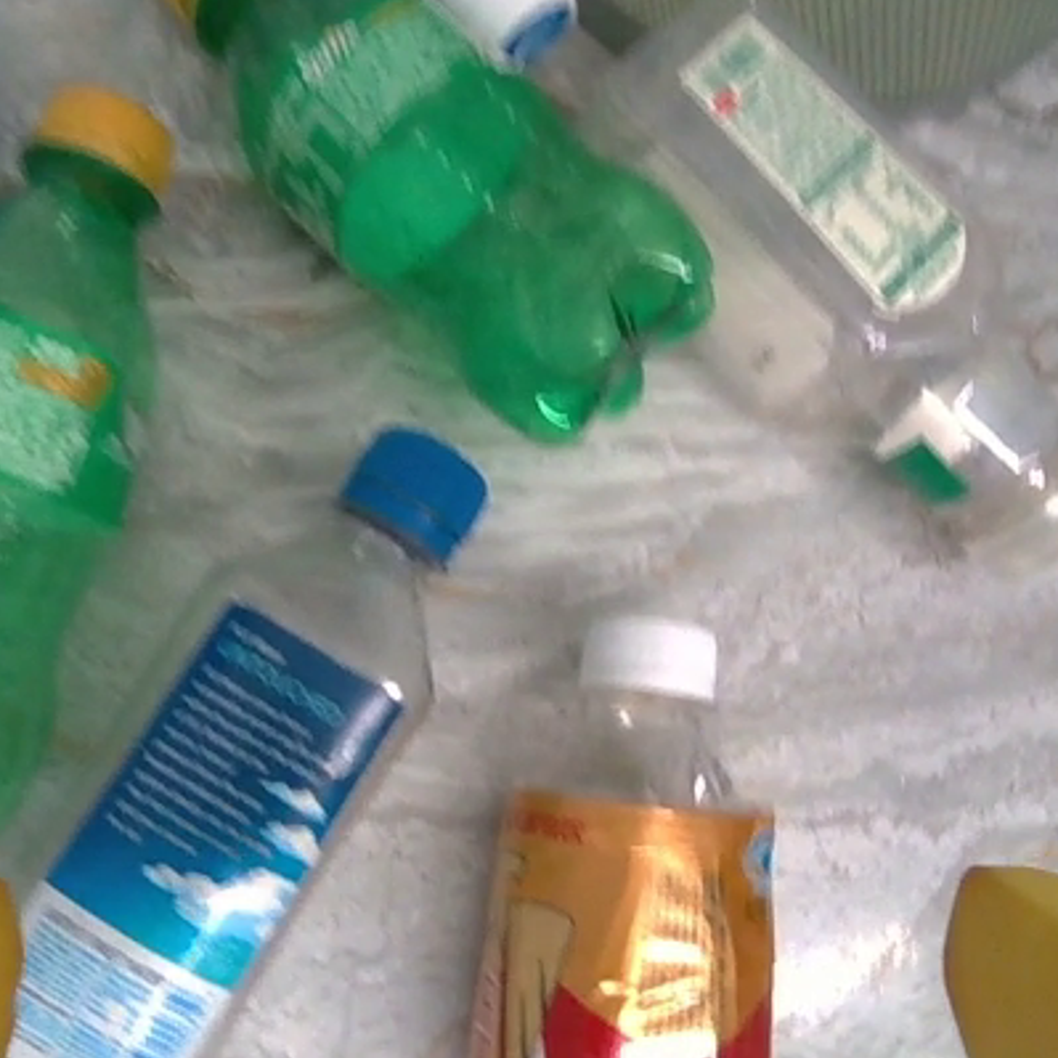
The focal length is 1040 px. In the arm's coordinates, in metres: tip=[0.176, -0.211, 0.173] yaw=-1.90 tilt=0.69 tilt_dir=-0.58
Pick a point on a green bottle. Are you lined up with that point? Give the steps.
Green bottle: at (441, 178)
Where the gripper would land, going straight down: (346, 834)
Offset right in the picture ≈ 0.012 m
Offset up in the picture ≈ 0.137 m
Picture right, in the arm's axes = (cos(yaw), sin(yaw)) = (cos(-1.90), sin(-1.90)) = (-0.323, -0.946)
Picture up, in the arm's axes = (-sin(yaw), cos(yaw)) = (0.946, -0.323)
Move = offset right * picture right + offset up * picture up = 0.012 * (-0.323, -0.946) + 0.137 * (0.946, -0.323) = (0.126, -0.056) m
Target = tip + move = (0.176, -0.211) + (0.126, -0.056) = (0.302, -0.267) m
Distance to move = sqrt(0.126^2 + (-0.056)^2) = 0.138 m
Lined up (within 0.02 m)? 0.138 >= 0.02, so no
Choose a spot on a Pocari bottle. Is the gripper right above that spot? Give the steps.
Pocari bottle: at (277, 711)
Where the gripper would land, going straight down: (346, 834)
Offset right in the picture ≈ -0.017 m
Offset up in the picture ≈ 0.026 m
Picture right, in the arm's axes = (cos(yaw), sin(yaw)) = (cos(-1.90), sin(-1.90)) = (-0.323, -0.946)
Picture up, in the arm's axes = (-sin(yaw), cos(yaw)) = (0.946, -0.323)
Move = offset right * picture right + offset up * picture up = -0.017 * (-0.323, -0.946) + 0.026 * (0.946, -0.323) = (0.030, 0.008) m
Target = tip + move = (0.176, -0.211) + (0.030, 0.008) = (0.206, -0.203) m
Distance to move = sqrt(0.030^2 + 0.008^2) = 0.031 m
Lined up (within 0.02 m)? 0.031 >= 0.02, so no
